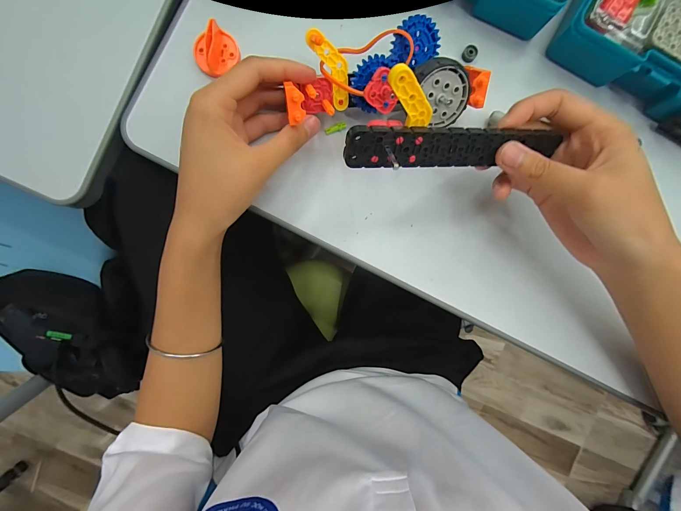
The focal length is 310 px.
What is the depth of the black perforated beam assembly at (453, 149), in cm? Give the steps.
Opposite edges: (344, 146), (558, 146)
Real size ≈ 14.0 cm
Size in pixels = 558 - 344 = 214 px
Depth = focal length * real size / size in pixels = 310 * 14.0 / 214 = 20.3 cm
